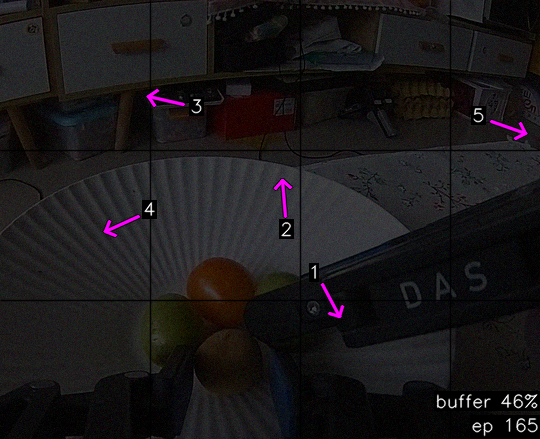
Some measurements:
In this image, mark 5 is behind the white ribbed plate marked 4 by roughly 54.9in.
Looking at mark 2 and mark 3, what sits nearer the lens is mark 2.
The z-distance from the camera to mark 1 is 4.0in.
